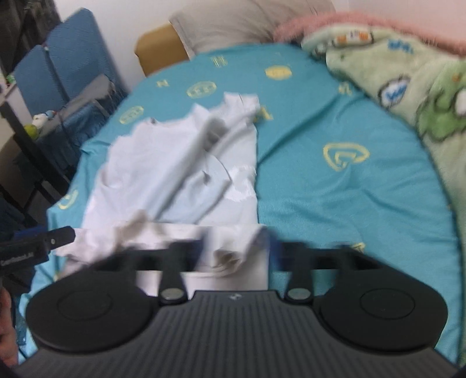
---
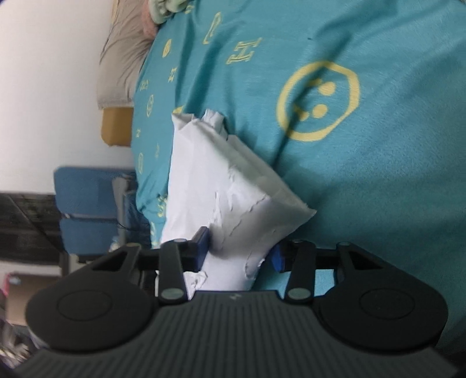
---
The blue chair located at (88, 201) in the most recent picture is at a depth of 1.233 m.
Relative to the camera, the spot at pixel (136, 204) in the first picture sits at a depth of 0.247 m.
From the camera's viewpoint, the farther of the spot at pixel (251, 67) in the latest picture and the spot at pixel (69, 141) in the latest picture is the spot at pixel (69, 141) in the latest picture.
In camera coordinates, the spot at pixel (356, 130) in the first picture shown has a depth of 0.313 m.
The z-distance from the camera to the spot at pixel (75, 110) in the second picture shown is 0.953 m.
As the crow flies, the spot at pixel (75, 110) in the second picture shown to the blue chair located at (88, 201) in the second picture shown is 0.622 m.
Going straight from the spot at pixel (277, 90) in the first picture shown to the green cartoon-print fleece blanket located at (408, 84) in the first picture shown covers 0.278 m.
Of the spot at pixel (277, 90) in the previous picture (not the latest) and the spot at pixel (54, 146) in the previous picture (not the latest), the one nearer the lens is the spot at pixel (277, 90) in the previous picture (not the latest).
